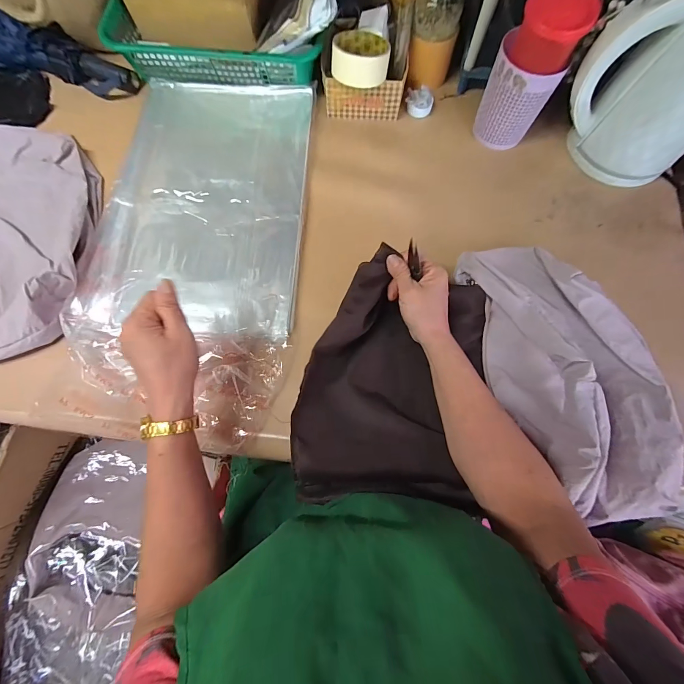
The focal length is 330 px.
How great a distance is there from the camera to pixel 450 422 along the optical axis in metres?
0.381

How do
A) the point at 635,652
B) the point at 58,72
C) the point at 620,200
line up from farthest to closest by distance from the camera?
1. the point at 58,72
2. the point at 620,200
3. the point at 635,652

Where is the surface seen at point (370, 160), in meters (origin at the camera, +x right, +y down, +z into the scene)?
(0.047, -0.304, 0.543)

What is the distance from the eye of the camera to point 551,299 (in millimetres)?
422

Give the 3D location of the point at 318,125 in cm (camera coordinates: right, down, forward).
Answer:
(-3.9, -35.2, 52.9)

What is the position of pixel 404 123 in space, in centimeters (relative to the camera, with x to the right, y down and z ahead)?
(10.6, -37.2, 55.4)

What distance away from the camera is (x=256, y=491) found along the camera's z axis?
43.8 cm

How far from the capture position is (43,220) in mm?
477

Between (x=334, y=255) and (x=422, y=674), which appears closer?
(x=422, y=674)

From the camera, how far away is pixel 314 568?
24.0 cm

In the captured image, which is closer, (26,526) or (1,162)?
(1,162)

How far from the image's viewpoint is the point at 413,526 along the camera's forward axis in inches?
11.13

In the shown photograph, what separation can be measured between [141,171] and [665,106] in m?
0.710

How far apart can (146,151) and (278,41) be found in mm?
256

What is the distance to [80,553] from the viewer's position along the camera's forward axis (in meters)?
0.631

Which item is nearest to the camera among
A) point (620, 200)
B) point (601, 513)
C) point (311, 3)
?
point (601, 513)

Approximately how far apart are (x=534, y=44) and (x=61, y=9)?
2.299 feet

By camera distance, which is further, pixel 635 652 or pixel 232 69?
pixel 232 69

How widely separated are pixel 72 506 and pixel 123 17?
0.888m

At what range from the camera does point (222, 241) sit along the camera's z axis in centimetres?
46.4

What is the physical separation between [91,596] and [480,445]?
756mm

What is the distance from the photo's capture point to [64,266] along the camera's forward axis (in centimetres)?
41.7

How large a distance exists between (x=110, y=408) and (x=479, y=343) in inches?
18.42
